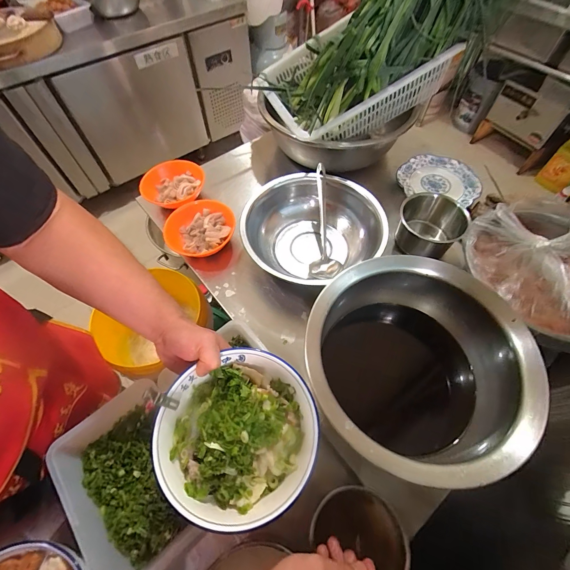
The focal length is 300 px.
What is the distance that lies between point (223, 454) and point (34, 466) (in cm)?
30.5

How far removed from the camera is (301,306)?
58.9 cm

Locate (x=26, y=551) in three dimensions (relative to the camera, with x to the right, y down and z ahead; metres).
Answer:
(-0.330, 0.341, 0.382)

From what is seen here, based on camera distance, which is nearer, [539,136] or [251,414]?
[251,414]

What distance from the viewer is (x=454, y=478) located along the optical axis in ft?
1.006

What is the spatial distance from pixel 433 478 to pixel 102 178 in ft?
6.438

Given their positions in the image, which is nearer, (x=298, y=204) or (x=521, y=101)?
(x=298, y=204)

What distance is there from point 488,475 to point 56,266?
21.90 inches

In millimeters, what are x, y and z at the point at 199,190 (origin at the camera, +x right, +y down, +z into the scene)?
(-210, -232, 731)

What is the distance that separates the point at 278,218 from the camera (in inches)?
24.80

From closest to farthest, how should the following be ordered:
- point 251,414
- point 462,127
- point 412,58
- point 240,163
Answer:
point 251,414 → point 412,58 → point 240,163 → point 462,127

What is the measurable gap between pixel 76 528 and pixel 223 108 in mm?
1997

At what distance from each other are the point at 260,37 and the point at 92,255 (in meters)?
1.971

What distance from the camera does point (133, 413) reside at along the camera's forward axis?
0.508m

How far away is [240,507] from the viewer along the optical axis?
35.1 cm

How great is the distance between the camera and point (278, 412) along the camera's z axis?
0.396m

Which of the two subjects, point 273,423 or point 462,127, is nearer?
point 273,423

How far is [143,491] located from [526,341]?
577 millimetres

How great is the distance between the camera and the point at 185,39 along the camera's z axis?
149.7 centimetres

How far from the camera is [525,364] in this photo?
36.7cm

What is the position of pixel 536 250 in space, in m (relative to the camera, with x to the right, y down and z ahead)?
(0.441, -0.060, 0.525)

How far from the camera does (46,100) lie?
1.356 m

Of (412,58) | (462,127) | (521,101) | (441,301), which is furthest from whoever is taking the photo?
(462,127)
